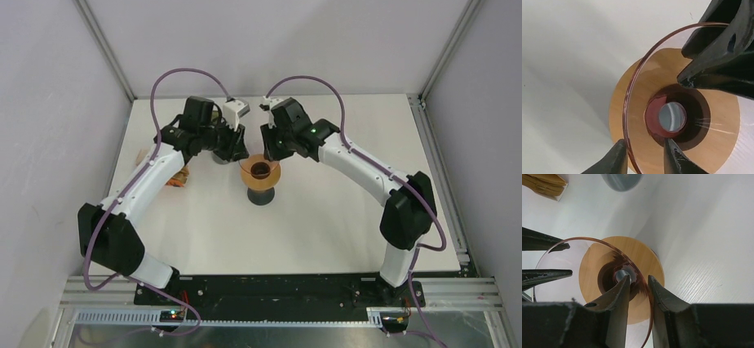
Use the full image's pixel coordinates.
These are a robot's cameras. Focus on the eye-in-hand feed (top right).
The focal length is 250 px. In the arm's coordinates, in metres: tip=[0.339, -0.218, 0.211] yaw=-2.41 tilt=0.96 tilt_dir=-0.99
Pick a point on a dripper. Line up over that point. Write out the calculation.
Dripper: at (748, 140)
Going straight down, the gripper lands at: (632, 139)
Error right in the image ≈ 0.099 m
Error up in the image ≈ -0.002 m
Image right, in the arm's axes = (cos(yaw), sin(yaw)) = (cos(-2.41), sin(-2.41)) = (-0.744, -0.668)
Image up, in the arm's axes = (-sin(yaw), cos(yaw)) = (0.668, -0.744)
Move = error right × image right + error up × image up = 0.099 × (-0.744, -0.668) + (-0.002) × (0.668, -0.744) = (-0.075, -0.065) m
Target = tip + move = (0.339, -0.218) + (-0.075, -0.065) = (0.264, -0.283) m
Distance to move = √((-0.075)² + (-0.065)²) = 0.099 m
Lined up before moving (within 0.02 m)? 0.099 ≥ 0.02, so no
